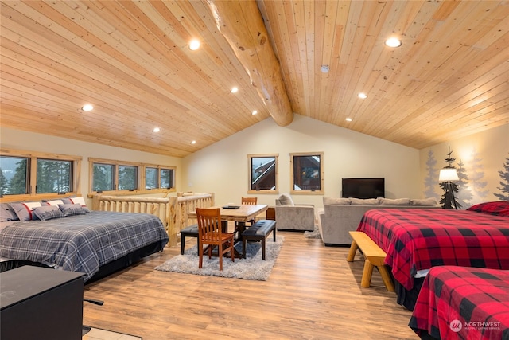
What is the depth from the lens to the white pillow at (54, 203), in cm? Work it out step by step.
Edge pixels: (48, 204), (63, 202)
Actual size across the line of sight ≈ 24.0 cm
Apparent size = √((63 - 48)² + (204 - 202)²) = 15 px
Focal length ≈ 240 px
Depth = focal length × actual size / apparent size = 240 × 24.0 / 15 = 384.0 cm
